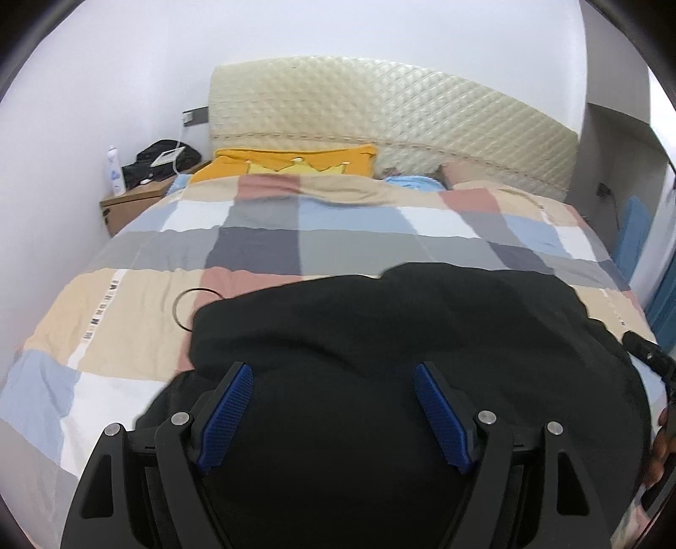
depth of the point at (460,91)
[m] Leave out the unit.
0.702
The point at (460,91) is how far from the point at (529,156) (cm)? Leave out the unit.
43.4
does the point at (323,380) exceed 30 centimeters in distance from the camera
Nope.
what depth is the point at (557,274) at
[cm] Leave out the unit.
49.2
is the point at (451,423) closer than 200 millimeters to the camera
Yep.
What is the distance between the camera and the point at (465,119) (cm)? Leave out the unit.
77.4
